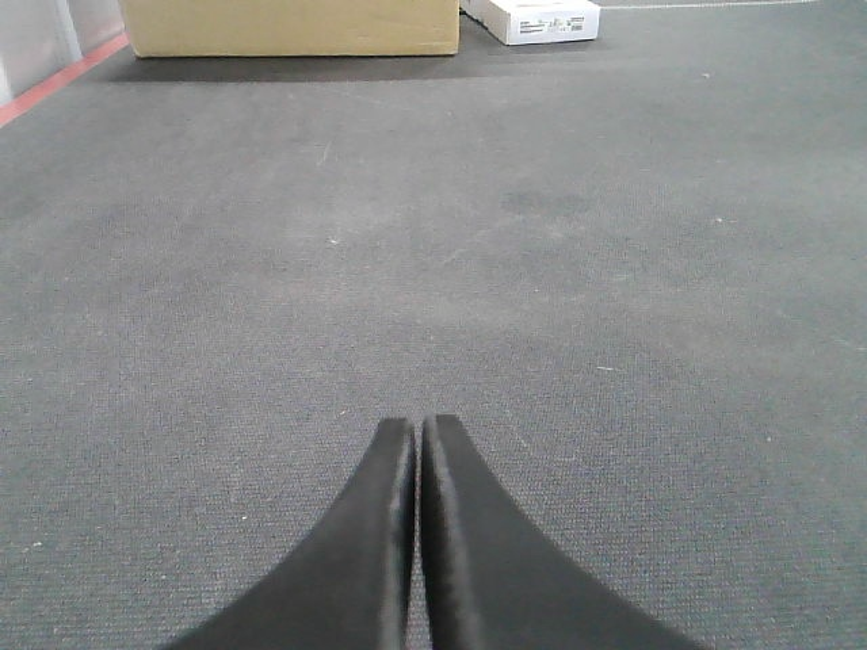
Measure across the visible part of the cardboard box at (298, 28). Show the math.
Physical size ≈ 45.2 cm
Edges: (128, 28), (457, 28)
Size in pixels = 457 - 128 = 329 px
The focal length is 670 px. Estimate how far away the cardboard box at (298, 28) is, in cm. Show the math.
Depth = focal length * physical size / size in pixels = 670 * 45.2 / 329 = 92.0 cm
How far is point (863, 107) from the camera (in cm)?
71.4
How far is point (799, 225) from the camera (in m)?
0.49
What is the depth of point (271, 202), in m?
0.54
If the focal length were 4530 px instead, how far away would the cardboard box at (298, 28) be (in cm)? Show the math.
Depth = focal length * physical size / size in pixels = 4530 * 45.2 / 329 = 622.4 cm
